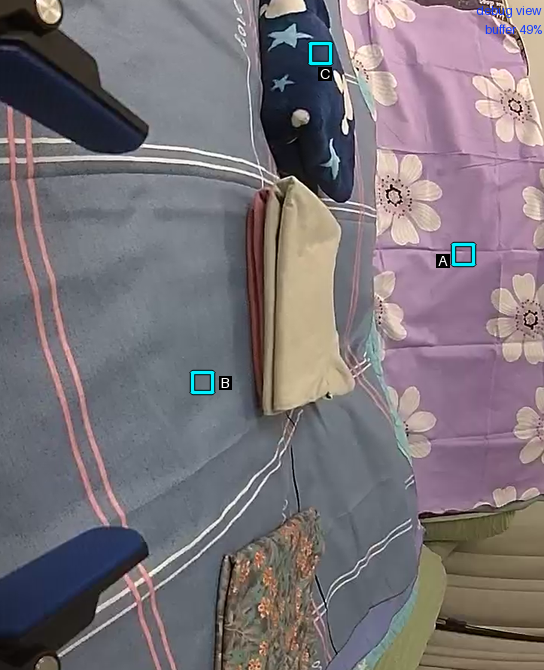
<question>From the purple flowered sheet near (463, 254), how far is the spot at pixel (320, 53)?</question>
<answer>~733 mm</answer>
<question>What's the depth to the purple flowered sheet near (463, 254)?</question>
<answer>~1084 mm</answer>
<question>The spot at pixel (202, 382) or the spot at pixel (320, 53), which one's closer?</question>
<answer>The spot at pixel (202, 382)</answer>
